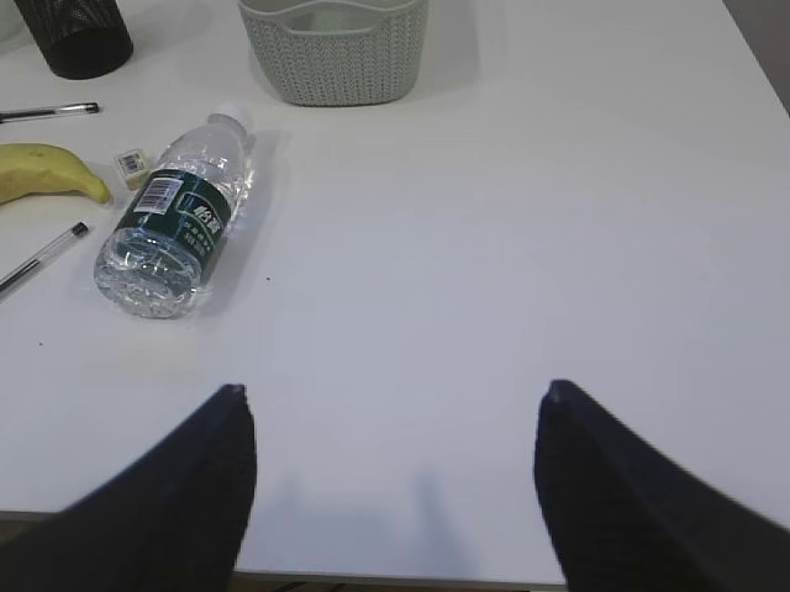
(1) Say whether the basket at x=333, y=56 is less than 70 cm from the pincer tips.
a) Yes
b) No
Solution: a) Yes
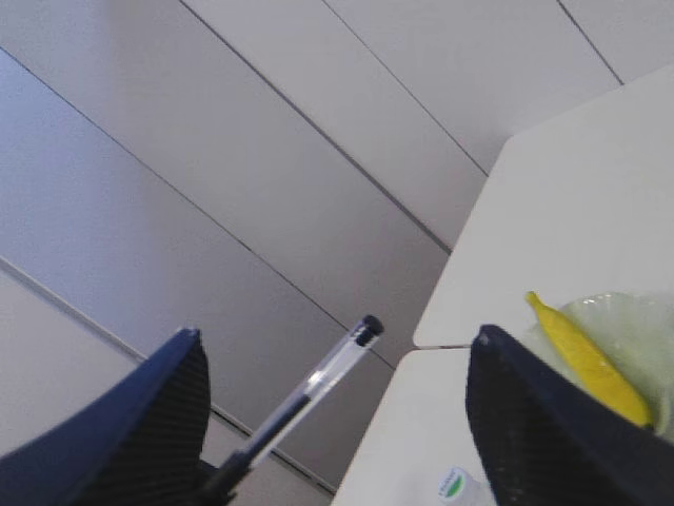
(2) Say whether the bottle cap is less than 60 cm from the pincer tips.
a) No
b) Yes
Solution: b) Yes
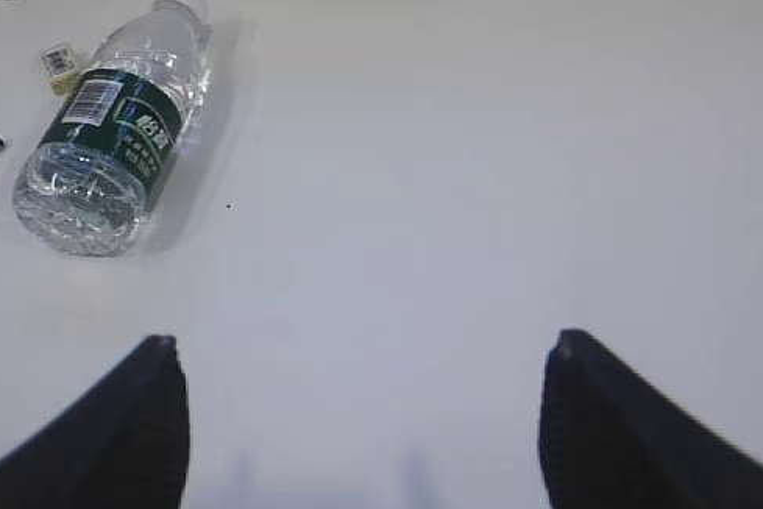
(3) Say whether the eraser is less than 20 cm from the pincer tips.
a) Yes
b) No
Solution: b) No
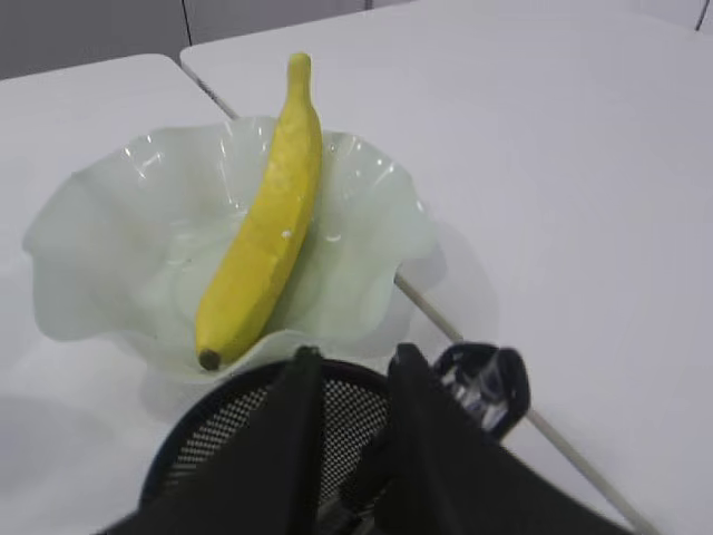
(4) Say whether the holder at x=213, y=436 is less than 3.3 cm from the pincer tips.
a) No
b) Yes
Solution: a) No
